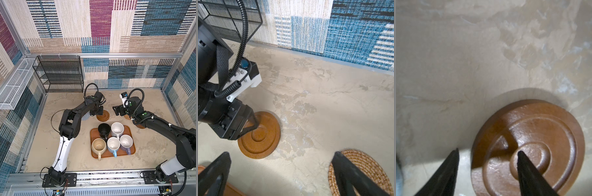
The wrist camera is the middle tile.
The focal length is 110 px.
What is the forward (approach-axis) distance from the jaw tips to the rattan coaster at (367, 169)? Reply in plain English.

About 2.7 inches.

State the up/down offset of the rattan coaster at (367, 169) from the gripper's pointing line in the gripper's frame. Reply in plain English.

Looks like 5.0 inches down.

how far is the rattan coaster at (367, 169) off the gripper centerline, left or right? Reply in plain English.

6.6 inches to the right.

